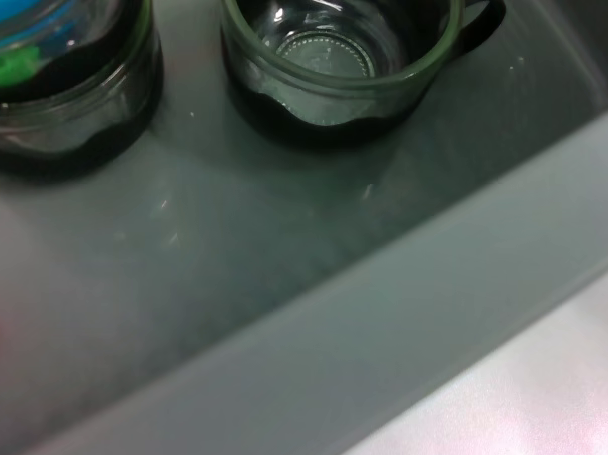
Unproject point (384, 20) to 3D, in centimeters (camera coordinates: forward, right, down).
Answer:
(23.2, 3.0, -7.8)

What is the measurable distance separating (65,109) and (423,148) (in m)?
0.126

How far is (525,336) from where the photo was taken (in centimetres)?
20.9

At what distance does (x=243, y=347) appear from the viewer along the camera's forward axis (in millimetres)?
199

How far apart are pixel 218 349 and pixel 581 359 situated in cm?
12.2

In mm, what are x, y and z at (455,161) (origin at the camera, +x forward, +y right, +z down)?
(231, 57, -25)

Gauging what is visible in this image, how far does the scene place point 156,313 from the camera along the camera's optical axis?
0.200m

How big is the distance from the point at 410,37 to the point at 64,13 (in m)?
0.125

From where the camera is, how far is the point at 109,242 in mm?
206

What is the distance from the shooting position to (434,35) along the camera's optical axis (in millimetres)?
208

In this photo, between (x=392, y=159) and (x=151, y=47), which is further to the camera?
(x=392, y=159)

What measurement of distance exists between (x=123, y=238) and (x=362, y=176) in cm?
8.7

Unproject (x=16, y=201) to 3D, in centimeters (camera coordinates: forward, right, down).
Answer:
(20.7, -9.7, -0.9)

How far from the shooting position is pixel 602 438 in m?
0.200

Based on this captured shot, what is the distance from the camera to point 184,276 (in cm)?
20.5

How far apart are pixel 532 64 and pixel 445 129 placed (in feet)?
0.160

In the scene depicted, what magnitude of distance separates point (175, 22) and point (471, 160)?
0.125 metres

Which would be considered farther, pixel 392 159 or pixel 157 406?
pixel 392 159

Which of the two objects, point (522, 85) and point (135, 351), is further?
point (522, 85)

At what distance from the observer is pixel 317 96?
0.190 metres

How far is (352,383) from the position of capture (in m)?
0.197
